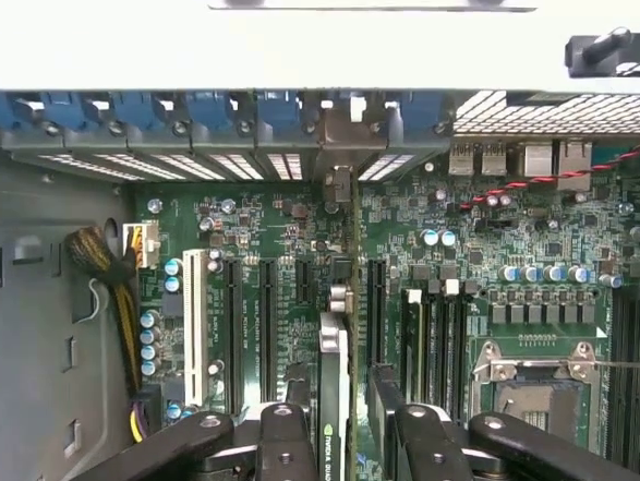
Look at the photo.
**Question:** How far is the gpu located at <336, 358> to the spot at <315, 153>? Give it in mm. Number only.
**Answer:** 83

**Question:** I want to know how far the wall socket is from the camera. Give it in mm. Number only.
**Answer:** Not in the image

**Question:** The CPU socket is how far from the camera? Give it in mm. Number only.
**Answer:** 242

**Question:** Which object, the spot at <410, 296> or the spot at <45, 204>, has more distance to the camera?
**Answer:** spot at <410, 296>

